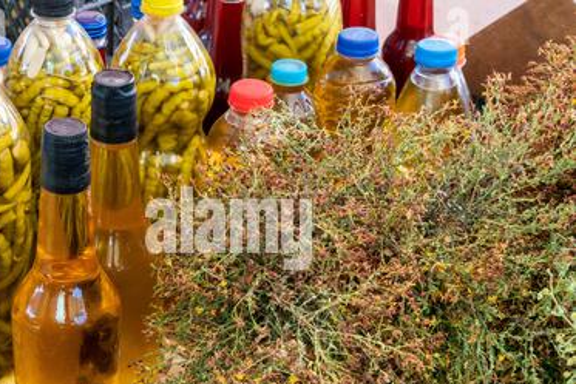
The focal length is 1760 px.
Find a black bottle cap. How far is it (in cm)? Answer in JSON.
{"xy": [113, 107], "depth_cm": 120.0}
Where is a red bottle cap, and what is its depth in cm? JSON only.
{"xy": [250, 94], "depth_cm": 129.0}
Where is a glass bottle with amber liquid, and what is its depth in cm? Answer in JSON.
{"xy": [65, 310], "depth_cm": 121.5}
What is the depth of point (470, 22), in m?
1.58
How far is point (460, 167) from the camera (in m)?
1.25
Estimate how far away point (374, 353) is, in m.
1.18
